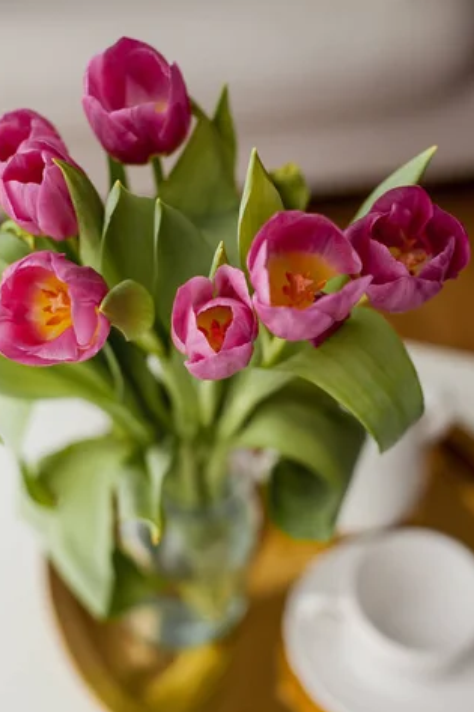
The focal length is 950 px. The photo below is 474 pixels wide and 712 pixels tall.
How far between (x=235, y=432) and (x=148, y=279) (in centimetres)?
14

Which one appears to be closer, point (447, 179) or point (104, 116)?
point (104, 116)

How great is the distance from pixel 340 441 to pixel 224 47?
853 millimetres

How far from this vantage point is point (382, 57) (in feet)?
4.51

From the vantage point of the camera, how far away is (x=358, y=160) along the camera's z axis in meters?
1.55

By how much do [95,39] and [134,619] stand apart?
81cm

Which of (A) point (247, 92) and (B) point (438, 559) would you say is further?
(A) point (247, 92)

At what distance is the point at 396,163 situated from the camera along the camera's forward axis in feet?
5.15

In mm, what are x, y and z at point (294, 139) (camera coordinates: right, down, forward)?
(89, -337, 1485)

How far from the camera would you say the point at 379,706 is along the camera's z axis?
2.34 ft

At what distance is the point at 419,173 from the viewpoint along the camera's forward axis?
493mm

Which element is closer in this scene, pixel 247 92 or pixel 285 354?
pixel 285 354

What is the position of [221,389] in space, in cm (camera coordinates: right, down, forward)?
(-1, 2, 60)

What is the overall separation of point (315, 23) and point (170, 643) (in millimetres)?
908

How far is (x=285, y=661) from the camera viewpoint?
0.79 meters

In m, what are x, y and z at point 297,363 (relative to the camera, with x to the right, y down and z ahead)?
(0.03, 0.00, 0.51)

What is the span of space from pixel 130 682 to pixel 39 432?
0.91 ft

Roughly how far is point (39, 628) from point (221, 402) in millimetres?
316

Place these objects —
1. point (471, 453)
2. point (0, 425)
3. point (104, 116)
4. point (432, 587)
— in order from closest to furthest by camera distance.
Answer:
point (104, 116) < point (0, 425) < point (432, 587) < point (471, 453)

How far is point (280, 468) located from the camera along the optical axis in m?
0.66

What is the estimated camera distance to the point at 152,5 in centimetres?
131

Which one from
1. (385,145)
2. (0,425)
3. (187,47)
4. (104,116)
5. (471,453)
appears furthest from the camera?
(385,145)

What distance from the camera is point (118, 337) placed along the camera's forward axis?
560mm
